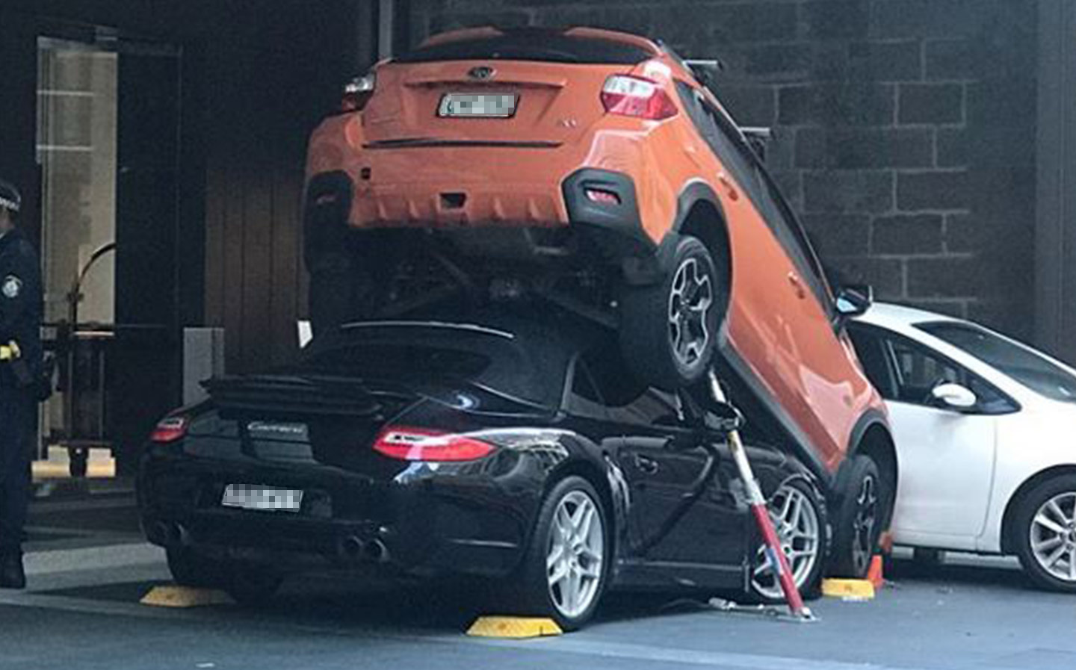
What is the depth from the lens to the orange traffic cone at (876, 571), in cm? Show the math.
Edges: (874, 554), (877, 589)
Real size parallel to the image plane: about 19.9 cm
Size in pixels = sqrt((877 - 874)^2 + (589 - 554)^2) = 35 px
Focal length: about 2370 px
Distance = focal length * real size / size in pixels = 2370 * 19.9 / 35 = 1347.5 cm
